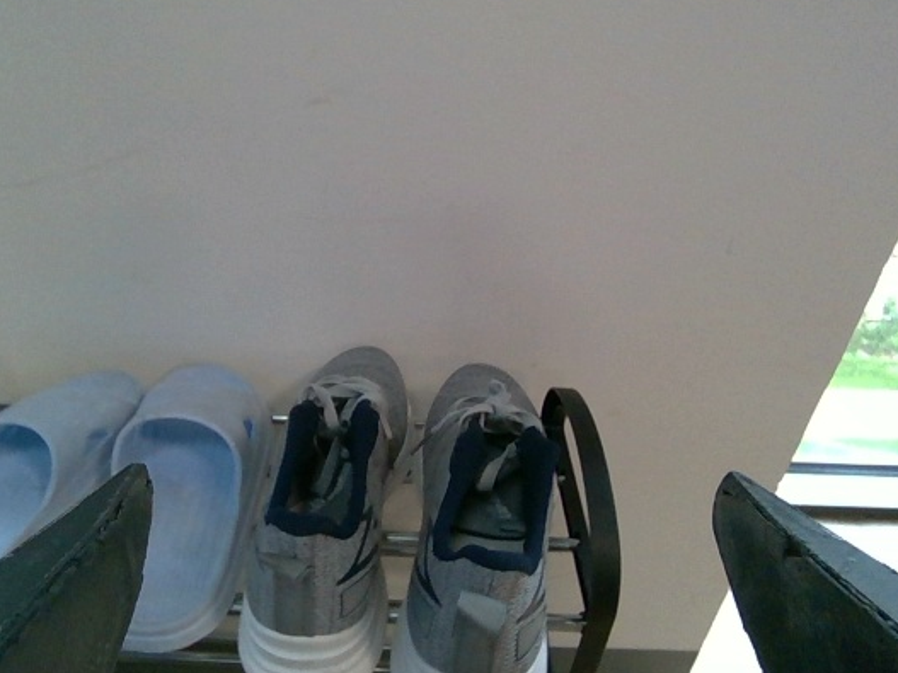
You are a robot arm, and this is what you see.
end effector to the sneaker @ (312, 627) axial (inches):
5.6
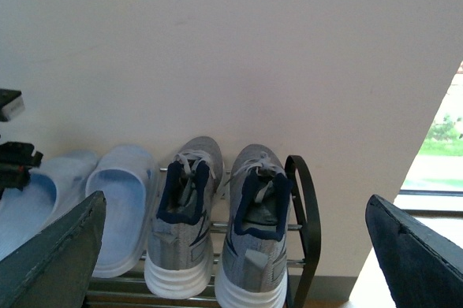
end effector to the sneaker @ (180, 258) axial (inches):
6.2
